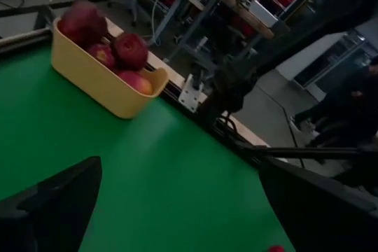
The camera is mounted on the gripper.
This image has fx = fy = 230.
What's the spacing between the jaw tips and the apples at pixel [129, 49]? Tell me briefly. Measured from the fingertips, the apples at pixel [129, 49] is 13.2 inches away.
